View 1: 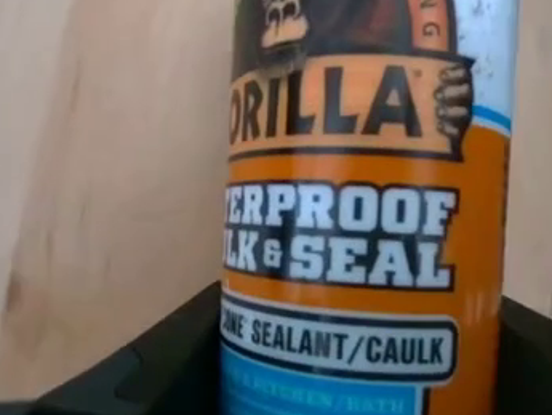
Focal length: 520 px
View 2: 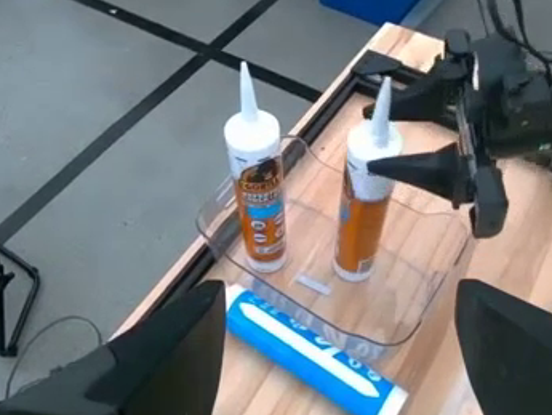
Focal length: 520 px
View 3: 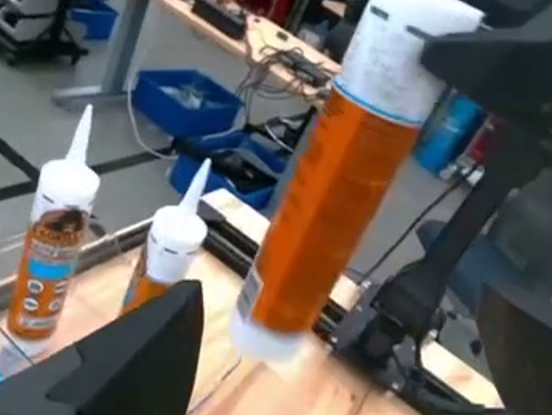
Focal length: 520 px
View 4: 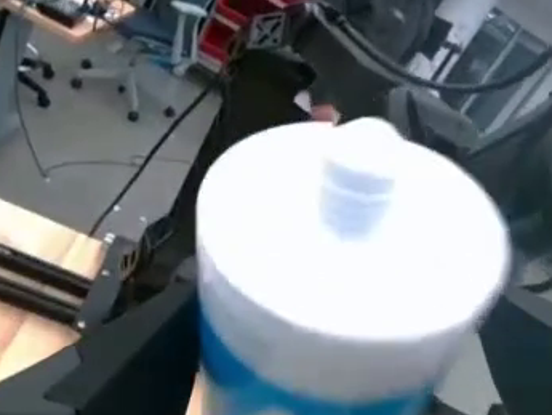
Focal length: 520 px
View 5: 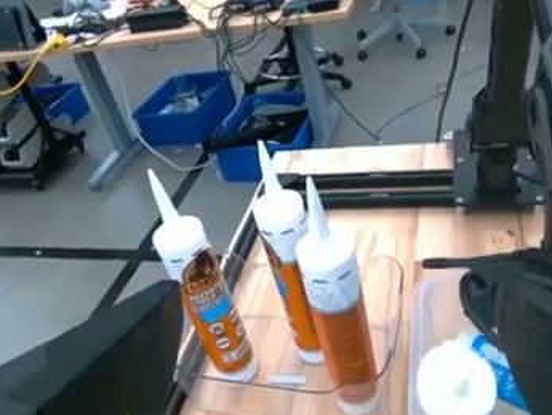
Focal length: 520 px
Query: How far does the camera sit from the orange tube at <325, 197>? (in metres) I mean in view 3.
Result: 0.257 meters
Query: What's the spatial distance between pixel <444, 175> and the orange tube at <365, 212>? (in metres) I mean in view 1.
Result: 0.012 meters
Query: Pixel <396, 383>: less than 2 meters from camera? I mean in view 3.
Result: yep
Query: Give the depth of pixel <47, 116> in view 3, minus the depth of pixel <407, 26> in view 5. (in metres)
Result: -0.790 meters
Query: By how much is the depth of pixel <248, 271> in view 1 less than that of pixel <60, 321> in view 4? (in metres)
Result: 0.578 meters
